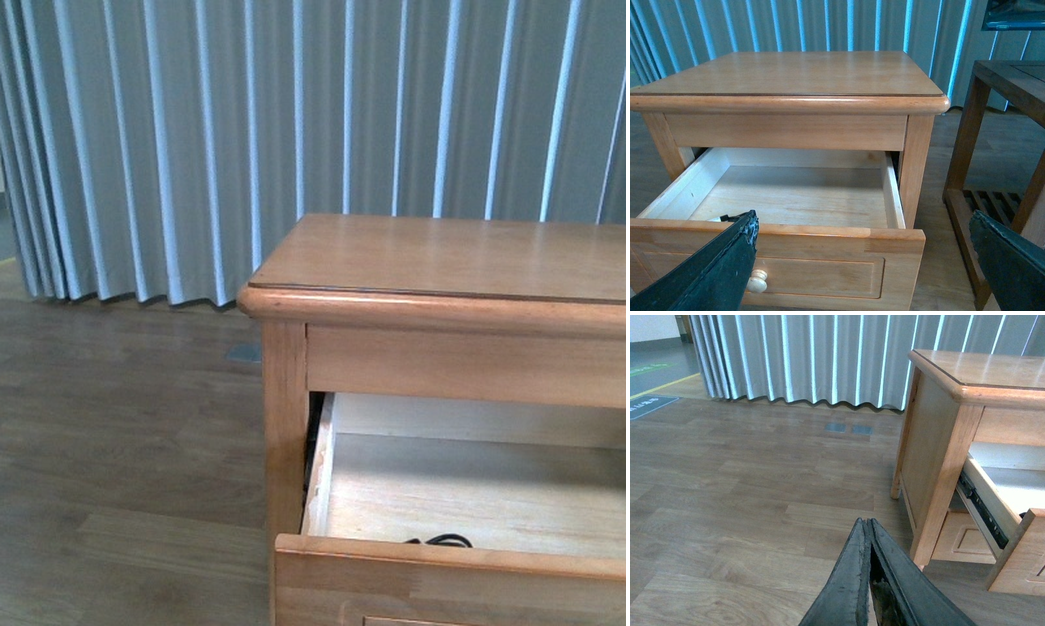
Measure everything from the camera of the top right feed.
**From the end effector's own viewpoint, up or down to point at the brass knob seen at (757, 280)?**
Shift down, then it points at the brass knob seen at (757, 280).

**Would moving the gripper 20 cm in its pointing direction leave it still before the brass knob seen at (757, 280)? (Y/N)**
N

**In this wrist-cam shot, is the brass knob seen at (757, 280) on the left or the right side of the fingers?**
Left.

